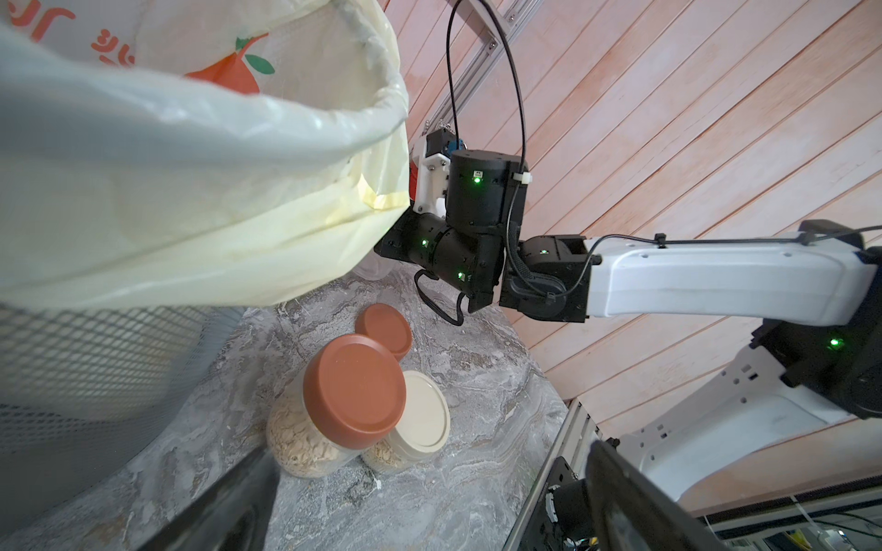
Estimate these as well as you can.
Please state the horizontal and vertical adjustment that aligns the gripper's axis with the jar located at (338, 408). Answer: 6.7 centimeters left, then 8.4 centimeters down
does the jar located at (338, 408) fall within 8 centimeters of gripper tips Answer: No
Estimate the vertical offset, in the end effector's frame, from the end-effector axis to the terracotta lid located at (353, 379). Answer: 8.2 centimeters down
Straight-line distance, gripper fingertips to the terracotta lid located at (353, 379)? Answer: 15.6 centimeters
